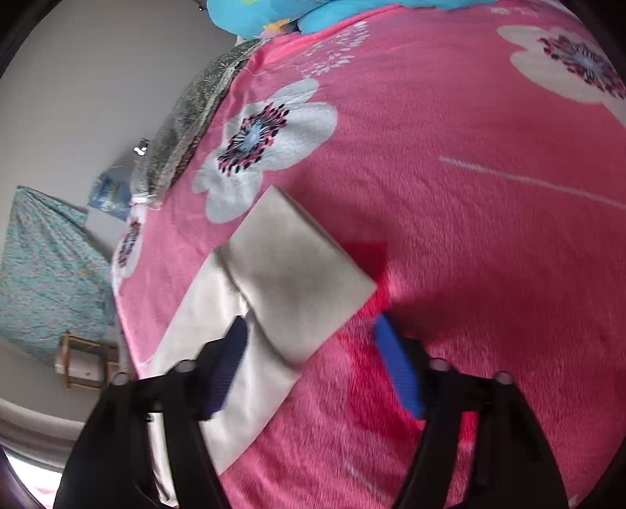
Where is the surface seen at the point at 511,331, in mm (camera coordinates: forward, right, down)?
(78, 92, 33)

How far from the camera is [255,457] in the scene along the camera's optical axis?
120mm

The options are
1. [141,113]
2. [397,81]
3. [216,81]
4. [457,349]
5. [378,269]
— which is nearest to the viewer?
[457,349]

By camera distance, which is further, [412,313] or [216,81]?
[216,81]

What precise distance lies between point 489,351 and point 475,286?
33 millimetres

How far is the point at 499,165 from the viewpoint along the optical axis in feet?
0.331

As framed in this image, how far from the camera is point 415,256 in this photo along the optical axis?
11.7cm

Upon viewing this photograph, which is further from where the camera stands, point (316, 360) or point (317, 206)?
point (317, 206)

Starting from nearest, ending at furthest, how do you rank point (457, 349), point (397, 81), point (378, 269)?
point (457, 349) < point (378, 269) < point (397, 81)

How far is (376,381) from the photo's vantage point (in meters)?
0.104

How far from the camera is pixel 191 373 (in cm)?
6.9

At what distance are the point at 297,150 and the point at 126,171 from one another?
179.0cm

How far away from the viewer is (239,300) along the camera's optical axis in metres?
0.169

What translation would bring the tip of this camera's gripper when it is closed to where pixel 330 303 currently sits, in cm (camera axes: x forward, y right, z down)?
(0.0, 0.9, -1.3)

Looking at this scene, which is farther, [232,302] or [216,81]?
[216,81]

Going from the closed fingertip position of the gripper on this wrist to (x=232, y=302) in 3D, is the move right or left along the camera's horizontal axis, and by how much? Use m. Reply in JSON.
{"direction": "left", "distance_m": 0.060}

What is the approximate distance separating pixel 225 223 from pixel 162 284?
0.460ft

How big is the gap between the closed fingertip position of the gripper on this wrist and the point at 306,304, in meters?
0.013

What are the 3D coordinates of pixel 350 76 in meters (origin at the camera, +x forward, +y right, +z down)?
(0.204, 0.043, -0.200)

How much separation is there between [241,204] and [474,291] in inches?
8.12

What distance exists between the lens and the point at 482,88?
11.6 centimetres

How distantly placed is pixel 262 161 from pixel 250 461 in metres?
0.266

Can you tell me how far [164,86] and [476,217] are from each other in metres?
2.120

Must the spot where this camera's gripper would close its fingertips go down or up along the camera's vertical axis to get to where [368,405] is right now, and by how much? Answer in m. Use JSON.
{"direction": "down", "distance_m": 0.036}

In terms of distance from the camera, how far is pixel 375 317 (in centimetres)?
11.7

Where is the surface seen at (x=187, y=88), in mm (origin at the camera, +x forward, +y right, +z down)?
(501, -361, -501)

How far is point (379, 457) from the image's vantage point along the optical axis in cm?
8.6
